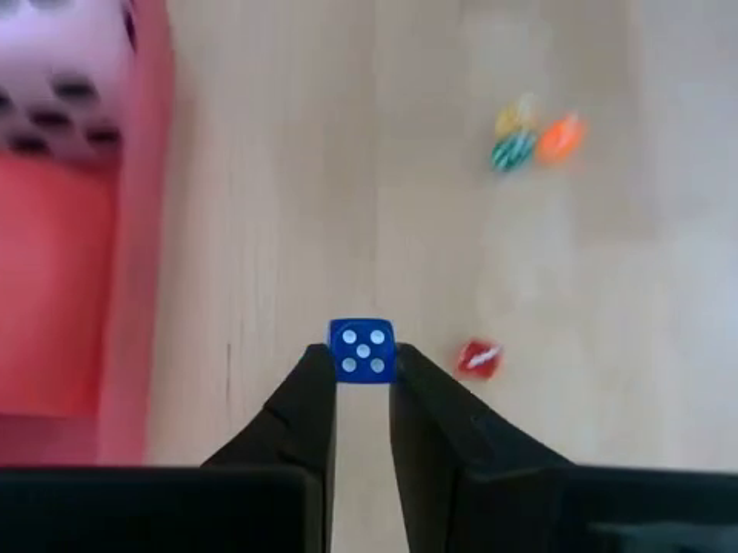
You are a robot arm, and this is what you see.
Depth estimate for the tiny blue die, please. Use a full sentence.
In this image, the depth of the tiny blue die is roughly 10.4 centimetres.
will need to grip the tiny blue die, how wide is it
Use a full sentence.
The real-world width of the tiny blue die is close to 1.3 centimetres.
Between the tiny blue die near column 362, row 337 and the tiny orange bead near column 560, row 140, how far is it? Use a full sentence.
The Euclidean distance from the tiny orange bead near column 560, row 140 to the tiny blue die near column 362, row 337 measures 20.0 centimetres.
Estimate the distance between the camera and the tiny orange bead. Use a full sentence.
The photo places the tiny orange bead at a depth of 24.5 centimetres.
